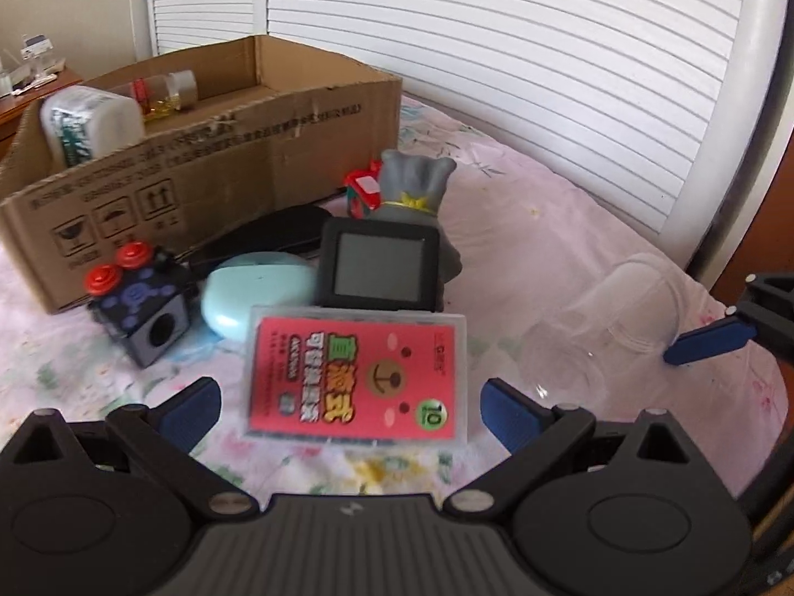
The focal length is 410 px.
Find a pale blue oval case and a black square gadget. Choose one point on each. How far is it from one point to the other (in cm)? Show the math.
Pale blue oval case: pixel (257, 289), depth ≈ 18.3 cm
Black square gadget: pixel (378, 267), depth ≈ 17.8 cm
Offset across the image ≈ 5.5 cm
Depth offset = 18.3 - 17.8 = 0.5 cm
Distance = sqrt(offset across the image^2 + depth offset^2) = sqrt(5.5^2 + 0.5^2) = 5.5 cm
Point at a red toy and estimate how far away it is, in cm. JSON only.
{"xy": [361, 187], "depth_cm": 23.5}
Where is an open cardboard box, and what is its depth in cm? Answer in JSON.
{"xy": [224, 163], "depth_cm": 20.4}
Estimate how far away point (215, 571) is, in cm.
4.4
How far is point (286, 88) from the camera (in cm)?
37.8
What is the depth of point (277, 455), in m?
0.15
